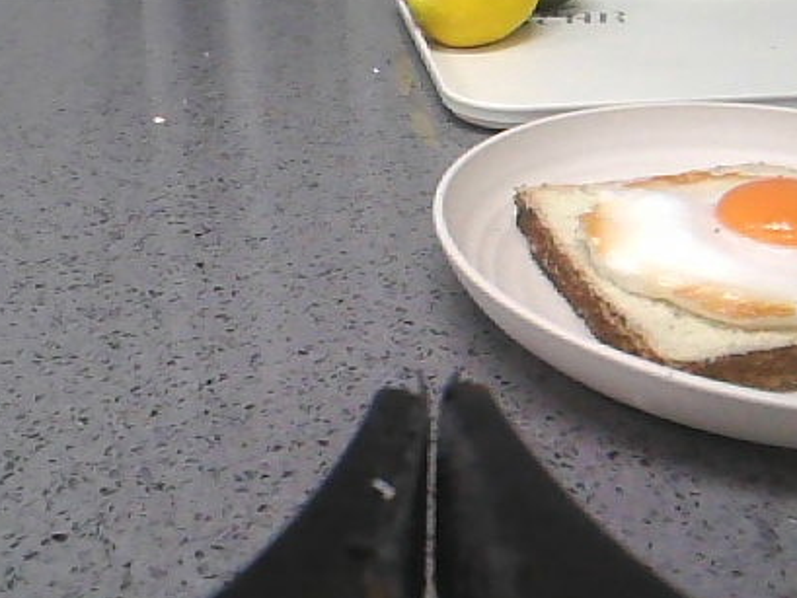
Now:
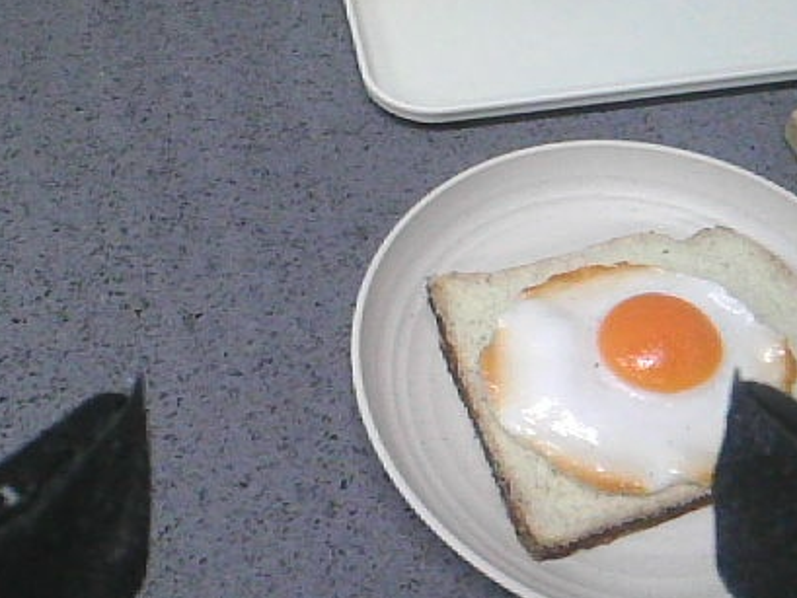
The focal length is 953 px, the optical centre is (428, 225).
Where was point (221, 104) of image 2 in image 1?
[298, 119]
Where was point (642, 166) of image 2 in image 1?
[741, 126]
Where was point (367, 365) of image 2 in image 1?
[451, 232]
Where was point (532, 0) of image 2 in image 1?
[608, 68]
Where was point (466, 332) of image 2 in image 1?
[561, 220]
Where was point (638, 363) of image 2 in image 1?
[767, 226]
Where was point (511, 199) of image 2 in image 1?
[602, 156]
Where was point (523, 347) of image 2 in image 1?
[629, 215]
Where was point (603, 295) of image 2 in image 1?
[715, 189]
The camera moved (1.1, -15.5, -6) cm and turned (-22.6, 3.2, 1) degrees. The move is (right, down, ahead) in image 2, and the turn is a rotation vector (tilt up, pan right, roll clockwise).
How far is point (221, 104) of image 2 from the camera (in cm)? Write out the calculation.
In image 1: (298, 119)
Lens distortion: small
Corrected for the turn = (298, 119) rotated by (22.6, -3.2, -1) degrees = (215, -302)
Disparity in y = -302 − 104 = -406 px
Pixels from centre = -302 − 225 = -527 px
Depth = (focal length × move down − pixels from centre × move ahead) ÷ disparity = (953 × (-15.5) − (-527) × (-6)) ÷ (-406) = (-14771.5 − 3162) ÷ (-406) = -17933.5 ÷ (-406) = 44.2 cm
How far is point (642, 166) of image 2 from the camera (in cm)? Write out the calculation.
In image 1: (741, 126)
Lens distortion: small
Corrected for the turn = (741, 126) rotated by (22.6, -3.2, -1) degrees = (714, -293)
Disparity in y = -293 − 166 = -459 px
Pixels from centre = -293 − 225 = -518 px
Depth = (focal length × move down − pixels from centre × move ahead) ÷ disparity = (953 × (-15.5) − (-518) × (-6)) ÷ (-459) = (-14771.5 − 3108) ÷ (-459) = -17879.5 ÷ (-459) = 39.0 cm
